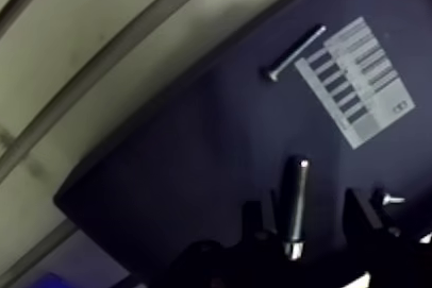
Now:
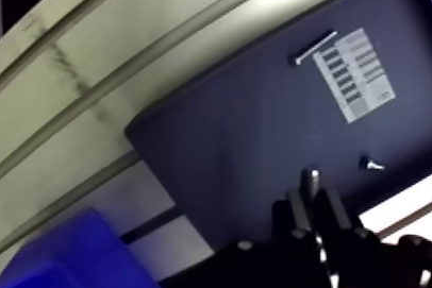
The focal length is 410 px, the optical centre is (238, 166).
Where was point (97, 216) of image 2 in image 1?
[57, 283]
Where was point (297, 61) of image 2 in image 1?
[272, 75]
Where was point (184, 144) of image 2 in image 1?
[139, 198]
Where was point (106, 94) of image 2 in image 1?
[36, 143]
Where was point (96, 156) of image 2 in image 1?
[40, 218]
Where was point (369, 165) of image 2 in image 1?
[385, 199]
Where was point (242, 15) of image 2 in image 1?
[188, 19]
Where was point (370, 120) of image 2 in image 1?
[383, 141]
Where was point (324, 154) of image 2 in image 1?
[324, 192]
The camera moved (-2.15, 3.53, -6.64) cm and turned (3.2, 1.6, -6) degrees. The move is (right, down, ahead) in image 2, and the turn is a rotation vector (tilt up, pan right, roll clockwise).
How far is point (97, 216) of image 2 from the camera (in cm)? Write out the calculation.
Same point in image 1: (57, 283)
Lens distortion: too large to triangulate
Estimated depth ≈ 28.3 cm
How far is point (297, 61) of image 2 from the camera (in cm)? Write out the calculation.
Same point in image 1: (272, 75)
Lens distortion: too large to triangulate
Estimated depth ≈ 23.1 cm
